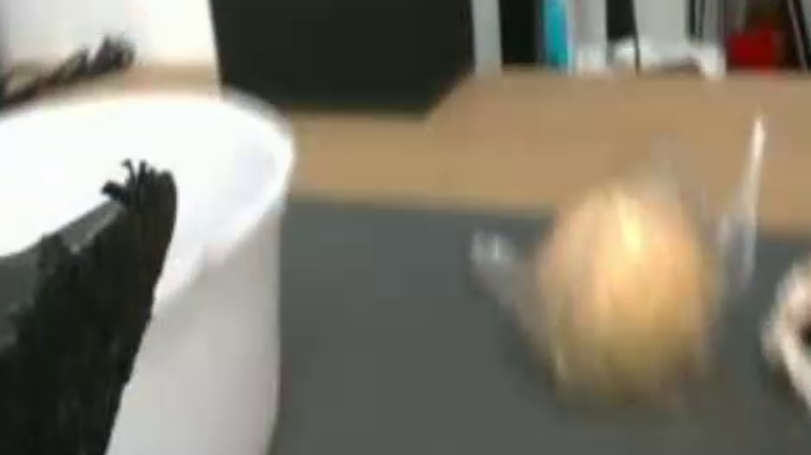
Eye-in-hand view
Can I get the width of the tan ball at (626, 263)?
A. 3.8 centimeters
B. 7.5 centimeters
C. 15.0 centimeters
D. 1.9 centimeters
B
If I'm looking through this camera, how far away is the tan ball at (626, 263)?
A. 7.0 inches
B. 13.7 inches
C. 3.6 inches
B
